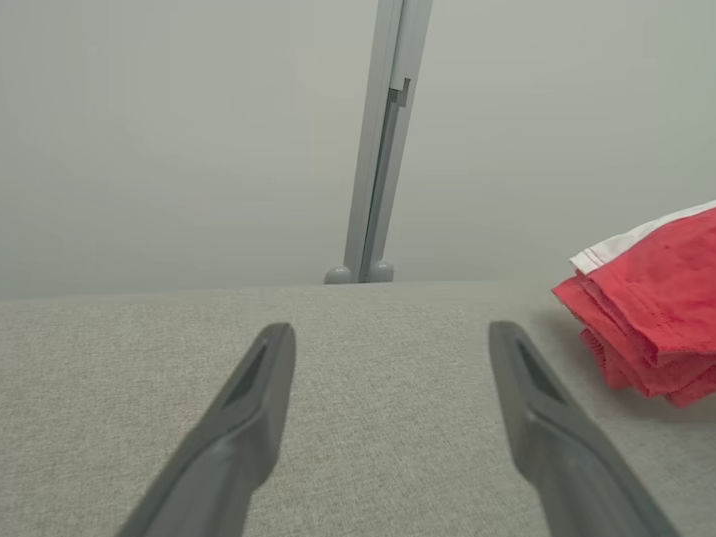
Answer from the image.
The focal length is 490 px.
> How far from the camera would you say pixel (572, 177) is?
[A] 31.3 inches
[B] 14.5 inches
A
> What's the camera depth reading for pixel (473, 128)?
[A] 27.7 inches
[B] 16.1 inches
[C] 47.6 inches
A
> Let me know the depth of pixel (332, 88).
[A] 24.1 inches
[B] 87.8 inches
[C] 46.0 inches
A
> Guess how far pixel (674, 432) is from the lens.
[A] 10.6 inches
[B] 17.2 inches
A
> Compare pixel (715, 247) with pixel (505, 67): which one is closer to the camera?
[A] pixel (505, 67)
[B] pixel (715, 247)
B
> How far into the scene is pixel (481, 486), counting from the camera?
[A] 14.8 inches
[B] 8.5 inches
B
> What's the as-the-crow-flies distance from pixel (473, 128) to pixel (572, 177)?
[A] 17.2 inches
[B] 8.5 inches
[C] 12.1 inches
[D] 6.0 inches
B
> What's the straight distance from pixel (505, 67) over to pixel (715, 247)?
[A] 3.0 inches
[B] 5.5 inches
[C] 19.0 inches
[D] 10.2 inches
C
